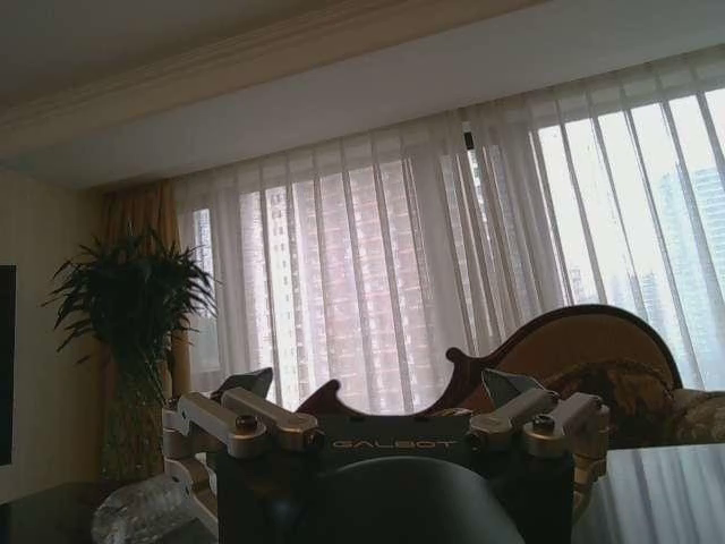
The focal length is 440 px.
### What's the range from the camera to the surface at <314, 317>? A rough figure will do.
About 263 centimeters

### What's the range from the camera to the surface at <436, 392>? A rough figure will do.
About 238 centimeters

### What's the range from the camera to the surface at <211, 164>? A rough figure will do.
About 272 centimeters

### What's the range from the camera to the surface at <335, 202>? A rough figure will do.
About 272 centimeters

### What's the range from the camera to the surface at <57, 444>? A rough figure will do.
About 245 centimeters

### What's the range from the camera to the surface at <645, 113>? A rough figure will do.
About 236 centimeters

